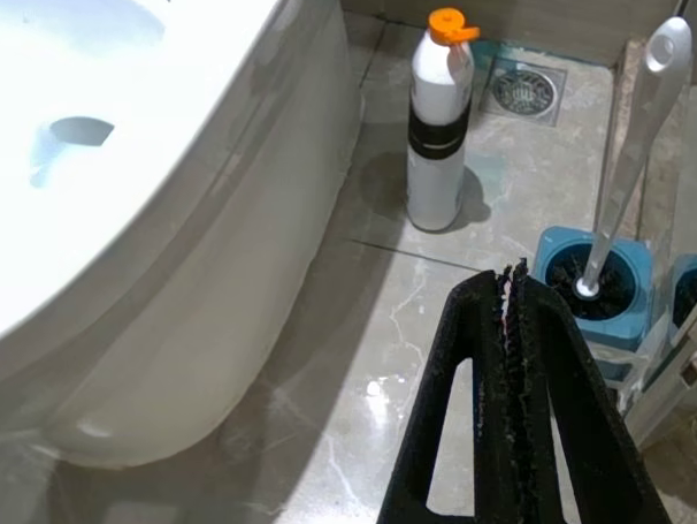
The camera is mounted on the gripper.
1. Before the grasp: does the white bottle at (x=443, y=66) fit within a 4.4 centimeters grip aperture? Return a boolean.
False
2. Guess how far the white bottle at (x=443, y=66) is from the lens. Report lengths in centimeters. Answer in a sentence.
Measured from the camera, the white bottle at (x=443, y=66) is 65.7 centimeters away.
